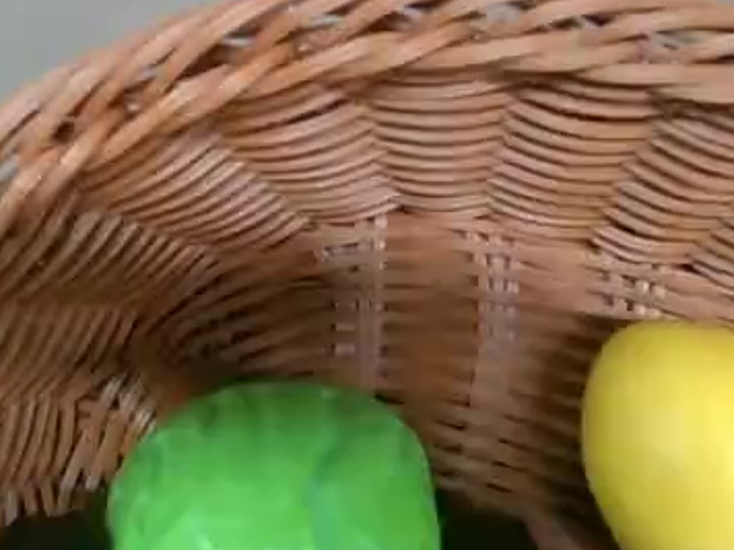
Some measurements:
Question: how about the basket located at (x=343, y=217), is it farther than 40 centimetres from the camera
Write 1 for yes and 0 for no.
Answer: 0

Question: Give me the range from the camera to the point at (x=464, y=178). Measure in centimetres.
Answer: The point at (x=464, y=178) lies at roughly 16.3 centimetres from the camera.

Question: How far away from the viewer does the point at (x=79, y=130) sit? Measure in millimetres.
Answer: The point at (x=79, y=130) is at a depth of 123 millimetres.

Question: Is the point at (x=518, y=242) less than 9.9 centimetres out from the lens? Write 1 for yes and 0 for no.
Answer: 0

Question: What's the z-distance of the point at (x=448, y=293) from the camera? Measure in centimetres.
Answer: In camera coordinates, the point at (x=448, y=293) has a depth of 18.3 centimetres.

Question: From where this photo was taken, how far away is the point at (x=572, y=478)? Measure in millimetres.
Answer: The distance from the camera to the point at (x=572, y=478) is 184 millimetres.

